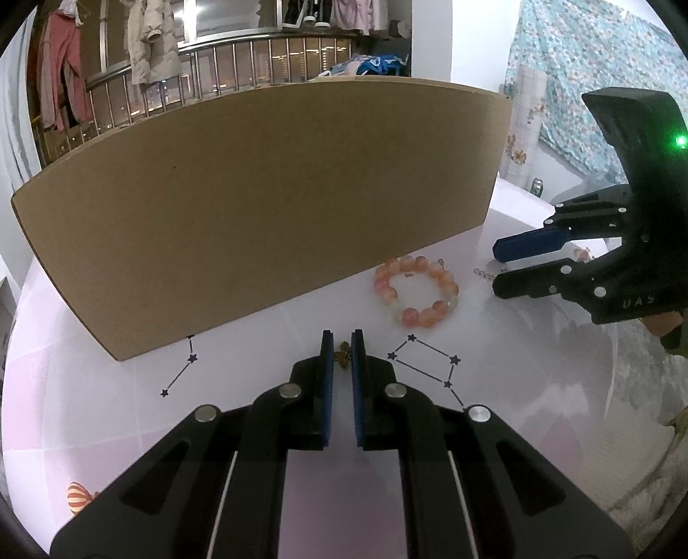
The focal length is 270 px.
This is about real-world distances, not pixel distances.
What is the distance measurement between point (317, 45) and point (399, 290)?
2505 mm

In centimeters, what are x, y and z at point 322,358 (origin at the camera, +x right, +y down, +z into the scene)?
(-0.8, 2.9, 9.7)

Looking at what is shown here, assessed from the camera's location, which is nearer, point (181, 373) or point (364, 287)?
point (181, 373)

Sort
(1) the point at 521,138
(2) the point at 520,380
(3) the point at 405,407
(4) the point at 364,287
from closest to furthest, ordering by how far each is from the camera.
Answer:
1. (3) the point at 405,407
2. (2) the point at 520,380
3. (4) the point at 364,287
4. (1) the point at 521,138

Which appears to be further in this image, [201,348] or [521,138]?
[521,138]

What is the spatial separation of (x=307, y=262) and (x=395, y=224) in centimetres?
5.6

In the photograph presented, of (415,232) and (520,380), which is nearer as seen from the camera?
(520,380)

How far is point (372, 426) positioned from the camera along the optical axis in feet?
0.216

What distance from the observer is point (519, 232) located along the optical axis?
0.205 m

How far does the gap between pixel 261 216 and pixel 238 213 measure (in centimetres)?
1.0

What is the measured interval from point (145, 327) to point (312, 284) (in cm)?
9.7

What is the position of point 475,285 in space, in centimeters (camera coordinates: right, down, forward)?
(8.3, 0.4, 15.8)

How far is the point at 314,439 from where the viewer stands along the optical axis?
0.063m

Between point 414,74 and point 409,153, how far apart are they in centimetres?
143.2

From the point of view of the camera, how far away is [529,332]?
12.9 centimetres

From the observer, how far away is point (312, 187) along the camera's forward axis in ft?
0.374

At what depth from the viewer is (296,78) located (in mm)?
1810

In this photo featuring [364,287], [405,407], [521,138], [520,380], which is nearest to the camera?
[405,407]

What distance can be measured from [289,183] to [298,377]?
7.6cm

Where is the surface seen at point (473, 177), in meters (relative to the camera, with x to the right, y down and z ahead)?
(0.092, -0.071, 0.166)

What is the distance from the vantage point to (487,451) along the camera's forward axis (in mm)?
49

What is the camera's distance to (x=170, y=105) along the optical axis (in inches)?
56.40

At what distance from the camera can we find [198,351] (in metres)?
0.124
